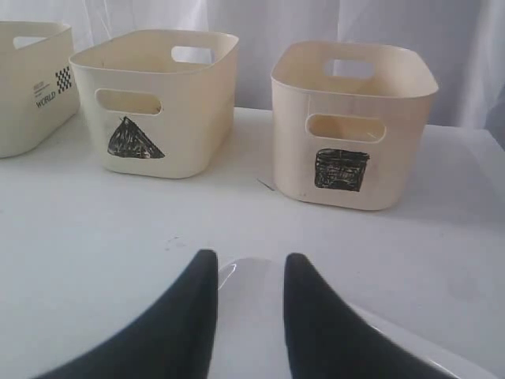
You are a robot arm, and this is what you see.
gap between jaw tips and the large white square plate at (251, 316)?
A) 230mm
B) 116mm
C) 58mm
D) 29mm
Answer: A) 230mm
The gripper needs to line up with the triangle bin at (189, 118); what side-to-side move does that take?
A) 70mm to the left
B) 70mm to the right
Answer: A) 70mm to the left
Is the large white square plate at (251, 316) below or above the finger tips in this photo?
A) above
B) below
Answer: B) below
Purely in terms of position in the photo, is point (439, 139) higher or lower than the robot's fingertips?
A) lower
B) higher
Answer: B) higher
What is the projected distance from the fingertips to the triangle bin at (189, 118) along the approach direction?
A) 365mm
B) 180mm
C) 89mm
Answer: A) 365mm
